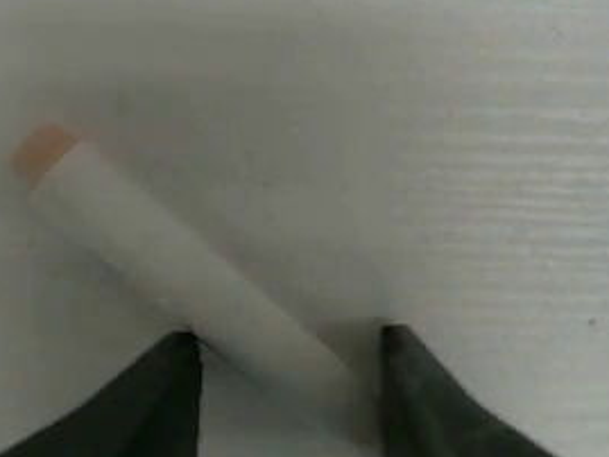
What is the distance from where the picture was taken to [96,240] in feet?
0.488

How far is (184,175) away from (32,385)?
47 mm

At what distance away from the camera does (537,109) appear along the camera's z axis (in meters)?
0.139

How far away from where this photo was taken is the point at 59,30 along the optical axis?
0.462 feet

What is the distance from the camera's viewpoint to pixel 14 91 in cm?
14.4

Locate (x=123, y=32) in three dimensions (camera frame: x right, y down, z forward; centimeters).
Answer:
(-2.8, -3.1, 14.0)

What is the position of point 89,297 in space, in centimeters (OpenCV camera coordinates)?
(-3.6, 1.2, 15.1)

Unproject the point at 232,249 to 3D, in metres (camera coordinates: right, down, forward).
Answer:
(-0.012, 0.004, 0.148)

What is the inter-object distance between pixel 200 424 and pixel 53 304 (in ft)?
0.107

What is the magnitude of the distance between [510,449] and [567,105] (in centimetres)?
6.6

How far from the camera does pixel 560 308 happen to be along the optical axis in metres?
0.147

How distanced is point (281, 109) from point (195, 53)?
0.052 feet

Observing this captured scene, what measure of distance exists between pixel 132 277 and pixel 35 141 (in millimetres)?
27

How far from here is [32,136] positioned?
0.145 meters

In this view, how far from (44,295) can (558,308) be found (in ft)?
0.282

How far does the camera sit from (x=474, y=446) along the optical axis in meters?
0.092

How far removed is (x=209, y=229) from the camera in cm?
14.7

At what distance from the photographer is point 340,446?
0.509 feet
